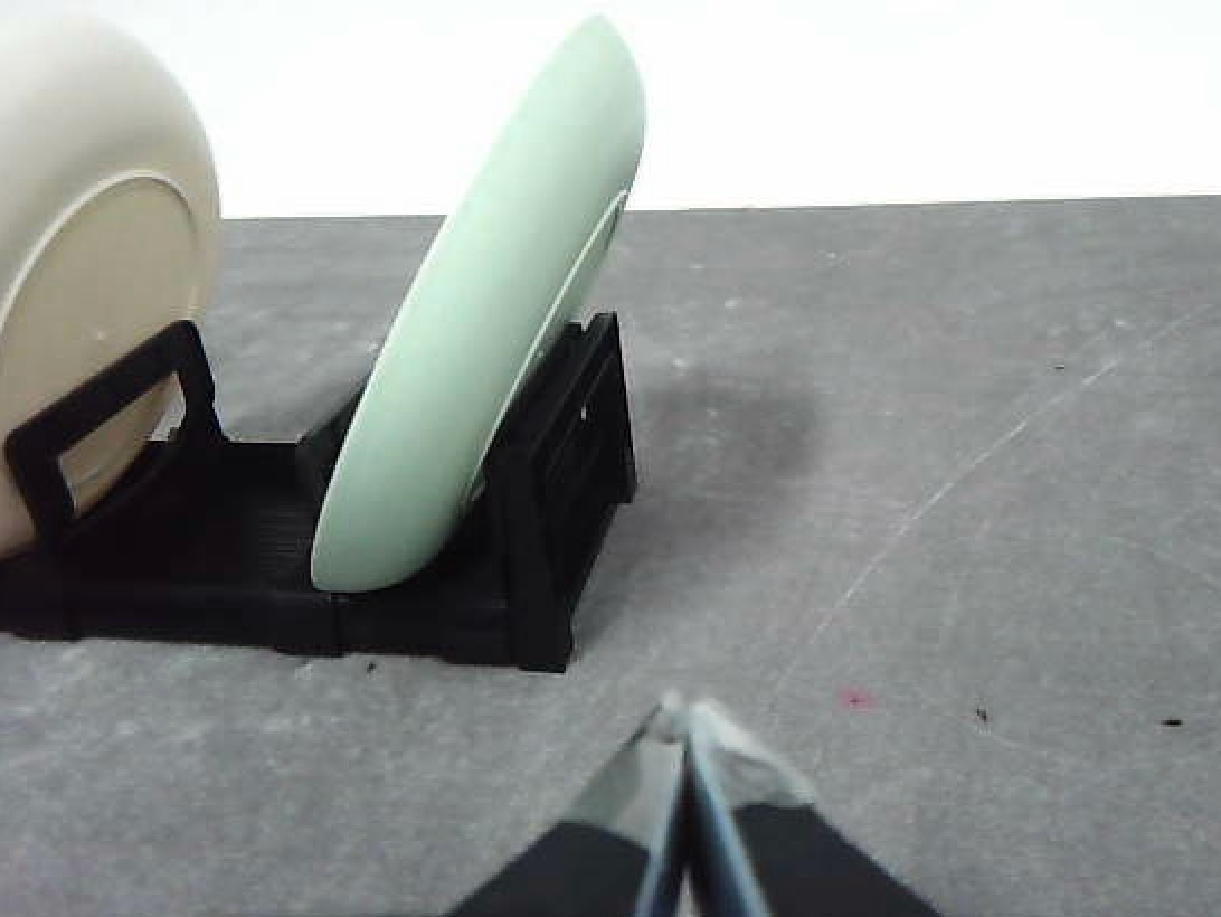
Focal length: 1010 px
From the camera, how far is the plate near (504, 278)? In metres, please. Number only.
0.244
